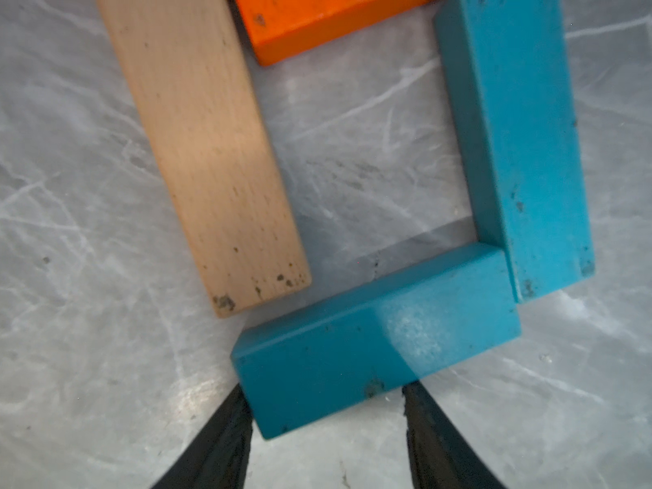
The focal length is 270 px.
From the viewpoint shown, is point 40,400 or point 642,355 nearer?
point 40,400

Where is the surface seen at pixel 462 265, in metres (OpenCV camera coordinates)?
(0.042, 0.006, 0.084)

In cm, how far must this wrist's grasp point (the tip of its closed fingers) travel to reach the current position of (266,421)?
2.3

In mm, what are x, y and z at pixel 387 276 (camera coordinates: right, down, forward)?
(22, 10, 96)

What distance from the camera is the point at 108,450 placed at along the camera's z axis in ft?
0.327

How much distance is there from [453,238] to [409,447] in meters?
0.067

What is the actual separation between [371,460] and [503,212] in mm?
101

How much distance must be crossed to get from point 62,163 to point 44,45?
0.102 feet

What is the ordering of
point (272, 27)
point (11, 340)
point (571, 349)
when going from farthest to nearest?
point (571, 349)
point (11, 340)
point (272, 27)

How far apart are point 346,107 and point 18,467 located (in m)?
0.160

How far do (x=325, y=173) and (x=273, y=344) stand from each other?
5.3cm

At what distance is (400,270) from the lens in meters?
0.096

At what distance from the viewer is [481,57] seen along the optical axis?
7.6cm

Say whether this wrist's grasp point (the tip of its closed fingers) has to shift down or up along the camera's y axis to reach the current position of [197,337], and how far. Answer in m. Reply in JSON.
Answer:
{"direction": "up", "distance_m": 0.019}

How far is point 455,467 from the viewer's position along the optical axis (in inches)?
2.39

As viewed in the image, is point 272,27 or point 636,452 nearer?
point 272,27

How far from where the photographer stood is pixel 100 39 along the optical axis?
0.261ft

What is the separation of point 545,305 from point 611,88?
78 millimetres

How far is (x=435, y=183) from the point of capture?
3.73 inches

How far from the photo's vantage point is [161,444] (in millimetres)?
101

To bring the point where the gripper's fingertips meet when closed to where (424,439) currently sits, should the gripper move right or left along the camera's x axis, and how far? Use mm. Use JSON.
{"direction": "right", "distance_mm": 25}

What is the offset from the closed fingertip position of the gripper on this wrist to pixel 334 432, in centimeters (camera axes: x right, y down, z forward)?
(0.1, 1.9, 1.2)

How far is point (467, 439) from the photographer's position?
114mm

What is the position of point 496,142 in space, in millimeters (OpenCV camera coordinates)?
(51, -28, 80)

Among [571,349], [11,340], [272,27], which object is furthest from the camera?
[571,349]

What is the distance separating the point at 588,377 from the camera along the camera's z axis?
0.116 m

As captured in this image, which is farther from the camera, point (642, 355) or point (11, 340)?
point (642, 355)
